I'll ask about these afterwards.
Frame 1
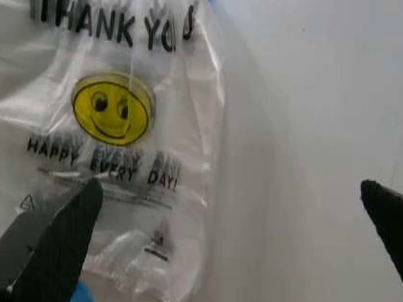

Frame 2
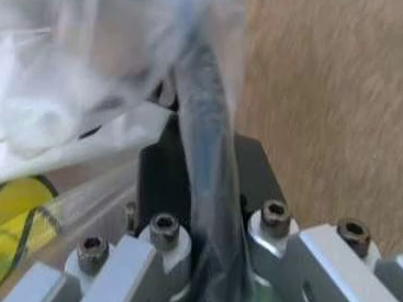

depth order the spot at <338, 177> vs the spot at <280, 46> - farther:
The spot at <280, 46>.
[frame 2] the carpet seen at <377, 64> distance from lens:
34 cm.
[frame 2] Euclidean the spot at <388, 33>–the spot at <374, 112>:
6 cm.
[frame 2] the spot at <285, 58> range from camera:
38 cm.
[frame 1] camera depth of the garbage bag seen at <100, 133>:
41 cm.
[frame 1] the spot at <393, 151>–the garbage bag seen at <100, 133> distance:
38 cm.
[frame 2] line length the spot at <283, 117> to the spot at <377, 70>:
9 cm.
